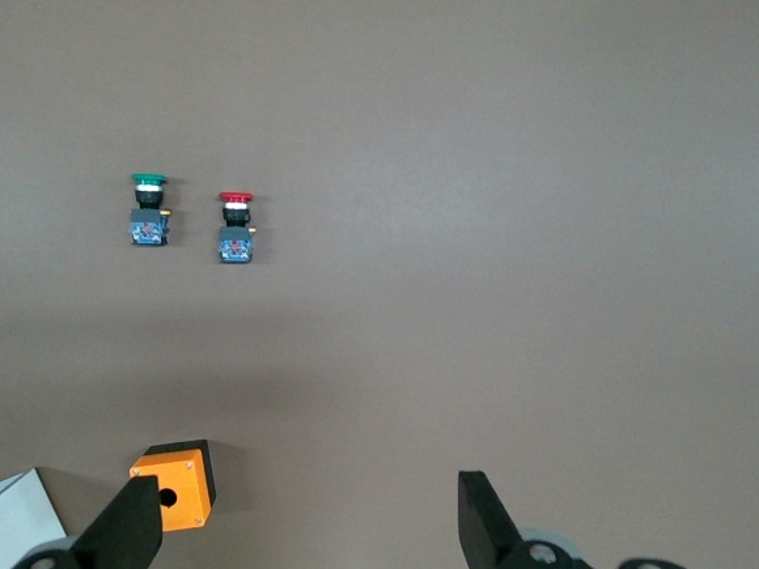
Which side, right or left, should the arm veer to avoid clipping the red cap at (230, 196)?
right
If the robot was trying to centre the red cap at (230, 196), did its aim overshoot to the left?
no
